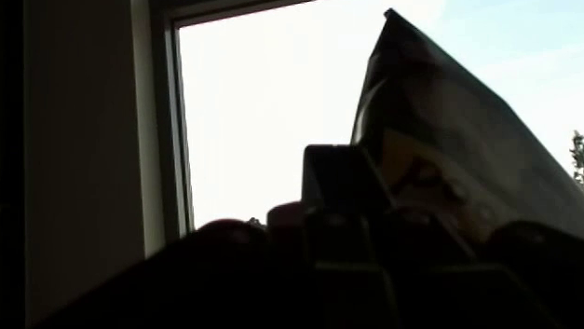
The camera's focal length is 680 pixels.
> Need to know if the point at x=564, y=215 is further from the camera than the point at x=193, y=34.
No.
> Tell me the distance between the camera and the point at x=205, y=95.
1.57 m.
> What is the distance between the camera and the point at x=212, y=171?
1.53 m.
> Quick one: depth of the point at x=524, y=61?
1.48 m.
